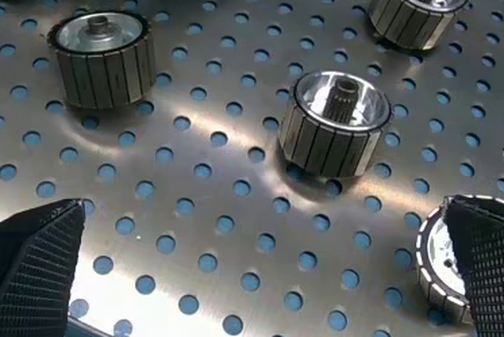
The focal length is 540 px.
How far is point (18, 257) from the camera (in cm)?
7.4
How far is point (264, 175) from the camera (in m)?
0.205
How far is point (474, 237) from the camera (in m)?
0.093
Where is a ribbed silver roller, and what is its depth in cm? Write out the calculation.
Location: (335, 119)
Edges: (317, 174), (350, 74)
Size in the image = sqrt((350 - 317)^2 + (174 - 74)^2) = 105 px
True size ≈ 3.9 cm
Distance = focal length * true size / size in the image = 540 * 3.9 / 105 = 20.1 cm
